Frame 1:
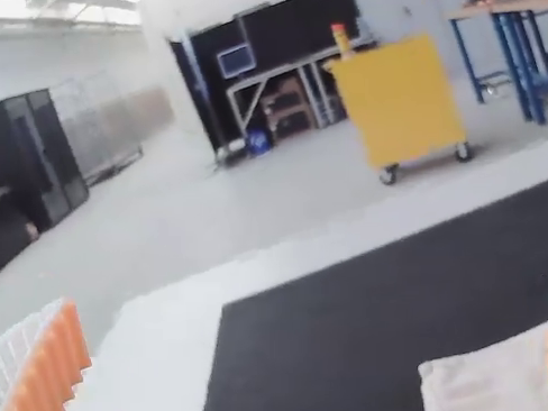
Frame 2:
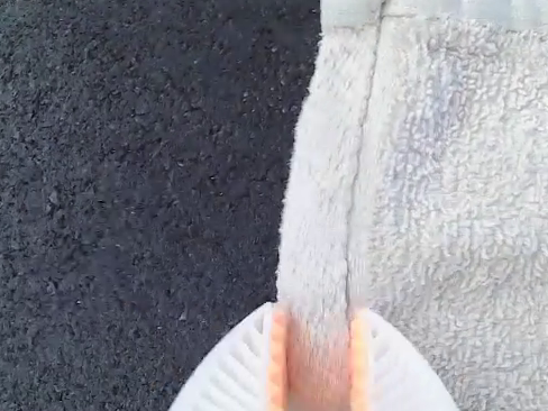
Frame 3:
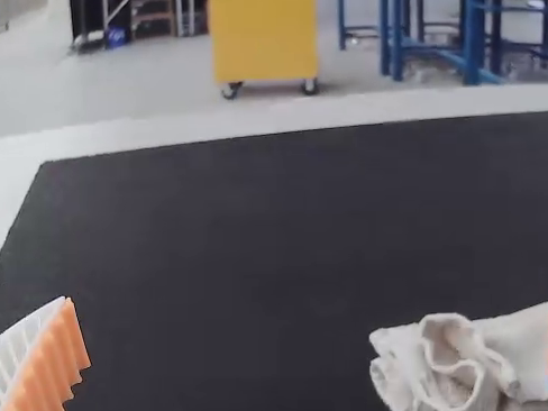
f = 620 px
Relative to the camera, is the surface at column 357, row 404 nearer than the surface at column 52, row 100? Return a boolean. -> true
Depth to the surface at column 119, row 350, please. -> approx. 0.436 meters
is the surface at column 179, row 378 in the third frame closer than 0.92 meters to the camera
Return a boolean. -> true
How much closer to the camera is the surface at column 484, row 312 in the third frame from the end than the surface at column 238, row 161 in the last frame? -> 0.183 meters
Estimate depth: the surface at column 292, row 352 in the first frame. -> approx. 0.695 meters
